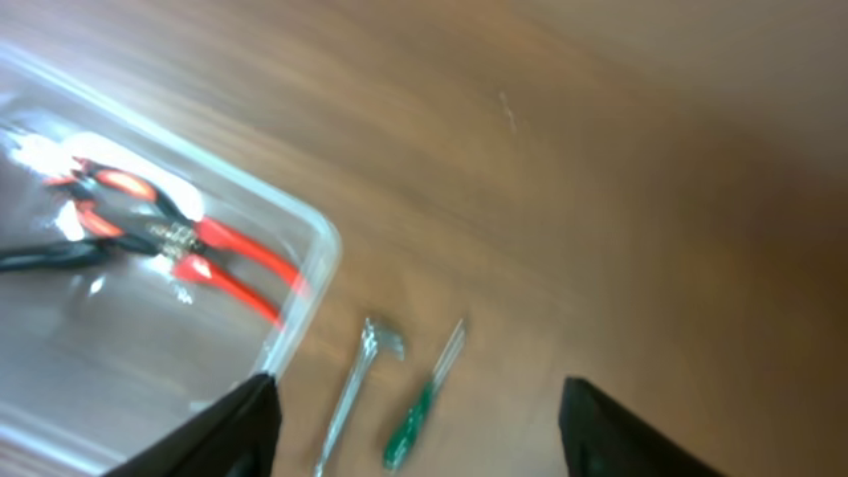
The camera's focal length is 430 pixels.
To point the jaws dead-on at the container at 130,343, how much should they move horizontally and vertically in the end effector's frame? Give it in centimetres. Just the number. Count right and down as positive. -22.3, 13.9
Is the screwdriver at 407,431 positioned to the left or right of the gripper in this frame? left
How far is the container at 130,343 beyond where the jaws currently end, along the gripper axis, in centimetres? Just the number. 19.0
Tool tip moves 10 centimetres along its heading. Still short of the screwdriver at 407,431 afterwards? Yes
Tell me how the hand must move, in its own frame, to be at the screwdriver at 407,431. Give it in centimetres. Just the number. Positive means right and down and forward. -1.2, 22.0, 18.2
